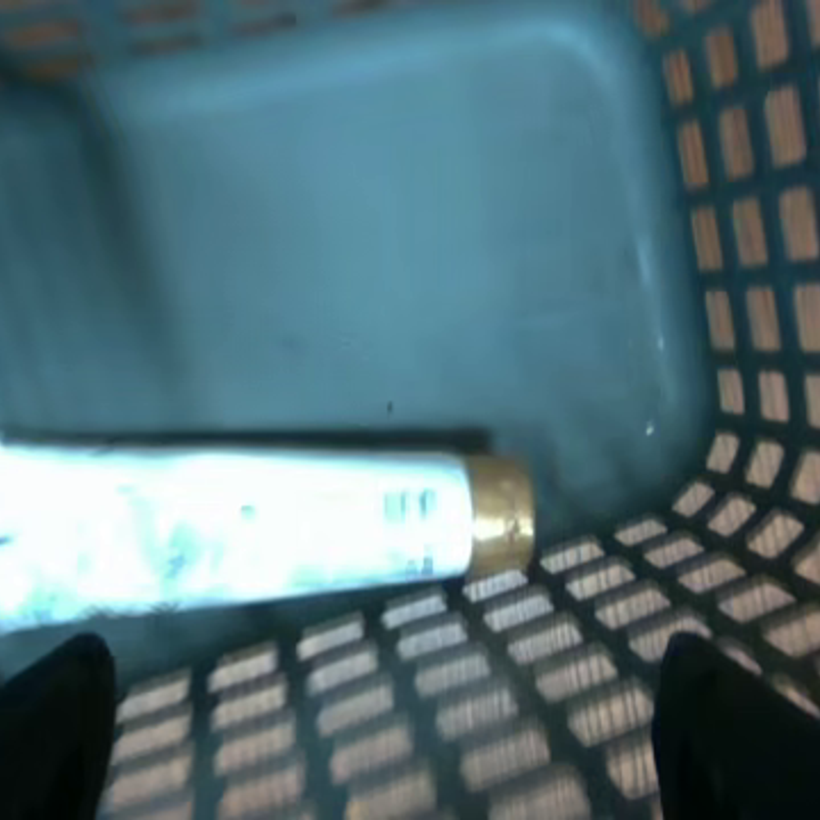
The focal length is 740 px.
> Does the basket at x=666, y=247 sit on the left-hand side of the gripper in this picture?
No.
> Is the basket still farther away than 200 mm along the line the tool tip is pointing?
Yes.
